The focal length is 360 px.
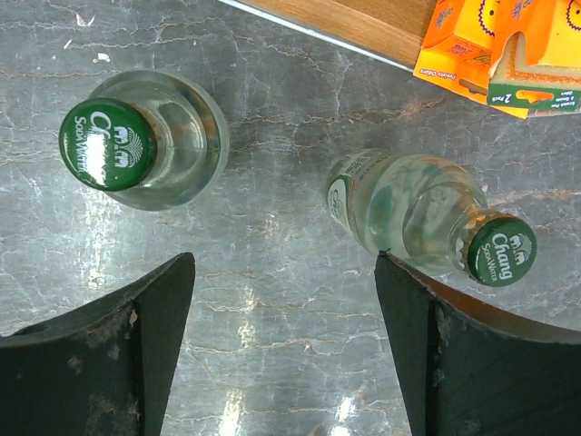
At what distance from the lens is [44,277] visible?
27.1 cm

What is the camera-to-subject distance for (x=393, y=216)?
0.167 m

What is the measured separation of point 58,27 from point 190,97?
16.6cm

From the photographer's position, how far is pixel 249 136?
0.881 feet

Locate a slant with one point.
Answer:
(427,214)

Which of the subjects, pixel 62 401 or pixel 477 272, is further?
pixel 477 272

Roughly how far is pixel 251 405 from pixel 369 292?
0.149 metres

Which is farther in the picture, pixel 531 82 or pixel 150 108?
pixel 531 82

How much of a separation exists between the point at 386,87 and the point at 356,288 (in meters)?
0.167

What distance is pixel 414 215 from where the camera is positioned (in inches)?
6.25

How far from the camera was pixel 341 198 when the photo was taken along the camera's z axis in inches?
8.64

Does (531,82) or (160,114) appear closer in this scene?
(160,114)

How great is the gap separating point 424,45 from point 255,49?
0.400 feet

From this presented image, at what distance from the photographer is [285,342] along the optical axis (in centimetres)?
31.2

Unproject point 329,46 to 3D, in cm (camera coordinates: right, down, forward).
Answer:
(3.0, -12.7, 26.2)

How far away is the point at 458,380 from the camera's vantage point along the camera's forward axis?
0.079 metres

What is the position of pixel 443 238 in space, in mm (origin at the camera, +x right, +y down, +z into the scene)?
(63, 8, 143)

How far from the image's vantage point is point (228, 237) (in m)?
0.284
